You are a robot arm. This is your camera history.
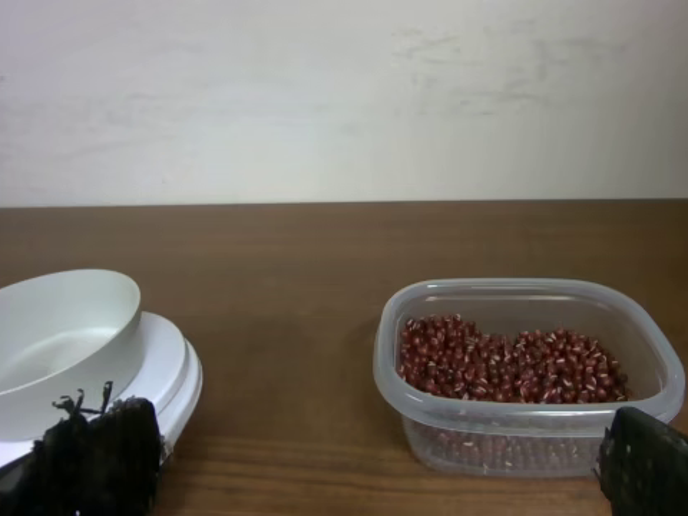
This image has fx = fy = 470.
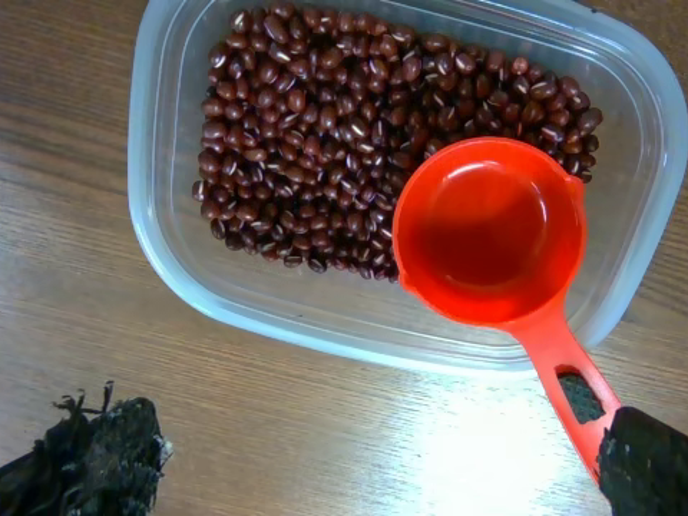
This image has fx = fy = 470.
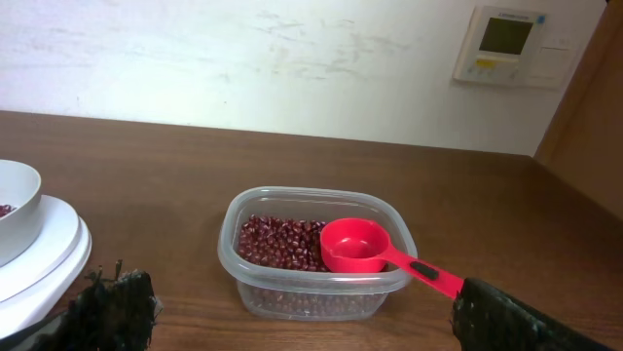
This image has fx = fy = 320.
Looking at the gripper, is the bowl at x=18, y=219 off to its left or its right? left
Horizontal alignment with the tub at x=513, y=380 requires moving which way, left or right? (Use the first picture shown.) right
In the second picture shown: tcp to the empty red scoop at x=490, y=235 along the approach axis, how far 7.4 cm
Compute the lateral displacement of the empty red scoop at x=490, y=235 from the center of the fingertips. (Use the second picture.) 3.5 cm to the right
